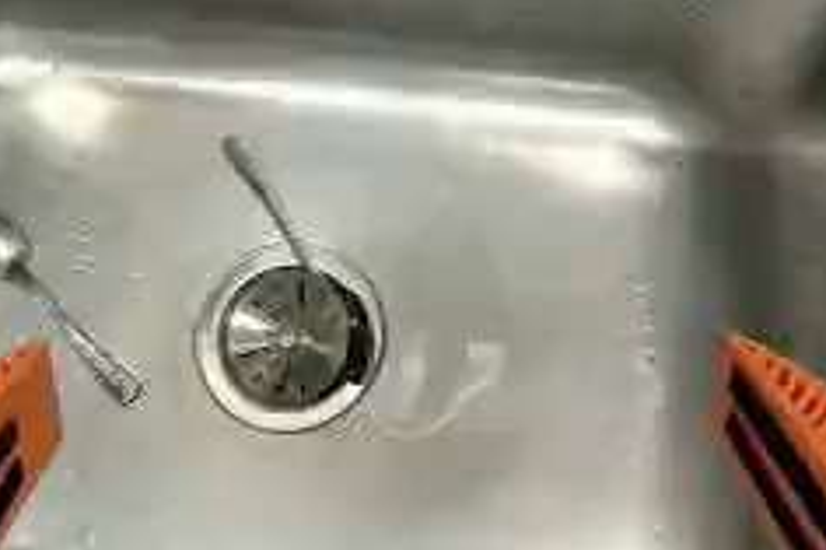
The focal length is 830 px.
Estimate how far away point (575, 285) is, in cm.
50.8
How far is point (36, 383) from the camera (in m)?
0.178
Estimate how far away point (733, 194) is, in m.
0.487
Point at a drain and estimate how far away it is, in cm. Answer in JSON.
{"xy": [288, 341], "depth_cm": 50.2}
